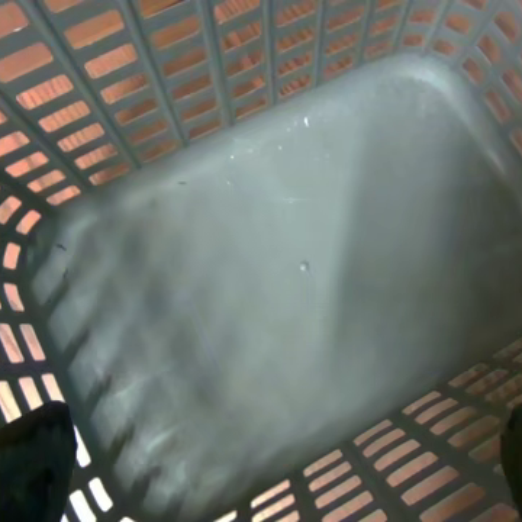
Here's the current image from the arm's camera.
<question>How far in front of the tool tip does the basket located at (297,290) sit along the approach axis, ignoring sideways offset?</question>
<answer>Still 219mm.</answer>
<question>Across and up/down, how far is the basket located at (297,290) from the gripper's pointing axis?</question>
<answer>The gripper should go 9mm right and 92mm down.</answer>
